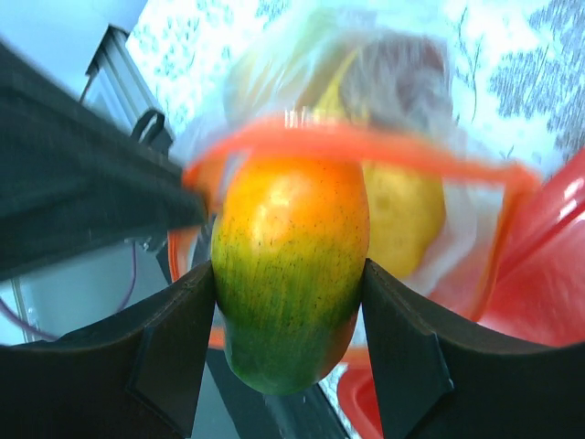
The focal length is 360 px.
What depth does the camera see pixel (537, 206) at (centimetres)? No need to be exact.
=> Roughly 17 cm
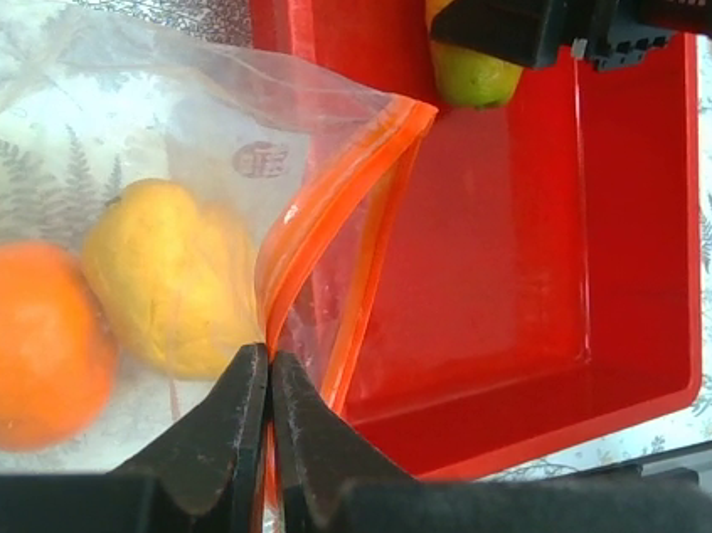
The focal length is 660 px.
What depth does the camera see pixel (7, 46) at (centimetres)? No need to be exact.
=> Roughly 29 cm
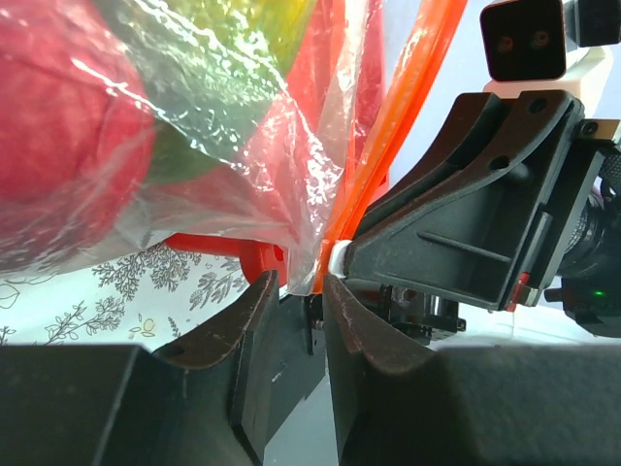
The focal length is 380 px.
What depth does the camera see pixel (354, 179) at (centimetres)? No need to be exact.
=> Roughly 13 cm
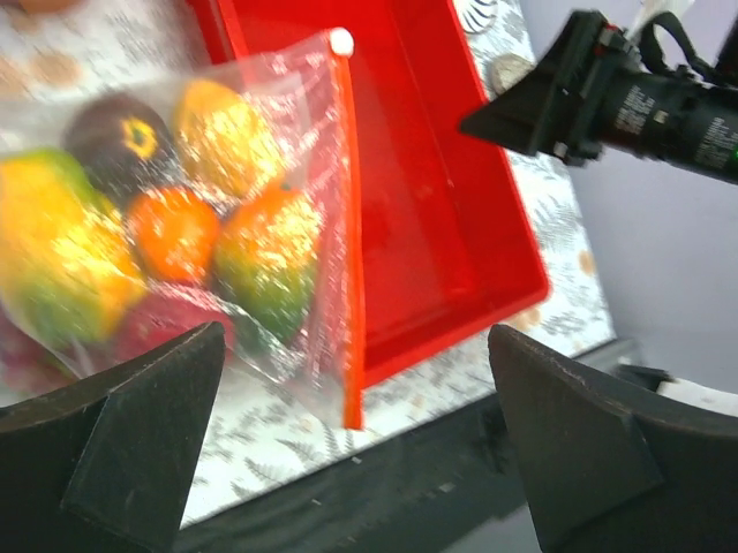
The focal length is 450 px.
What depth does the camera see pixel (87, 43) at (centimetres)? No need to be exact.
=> Roughly 35 cm
